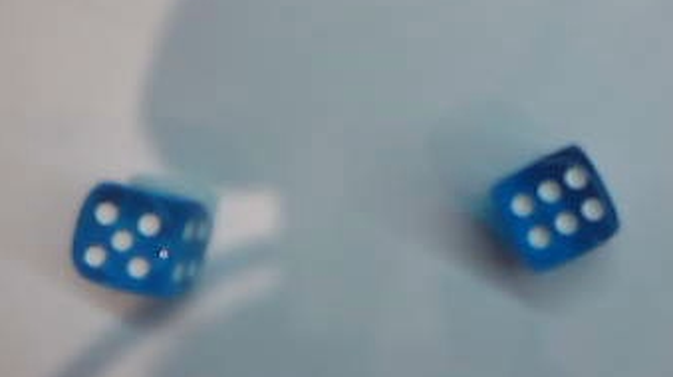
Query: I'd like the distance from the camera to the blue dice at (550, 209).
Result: Along the camera's viewing axis, the blue dice at (550, 209) is 10.1 cm out.
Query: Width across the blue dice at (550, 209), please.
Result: The blue dice at (550, 209) is approximately 1.2 cm in width.
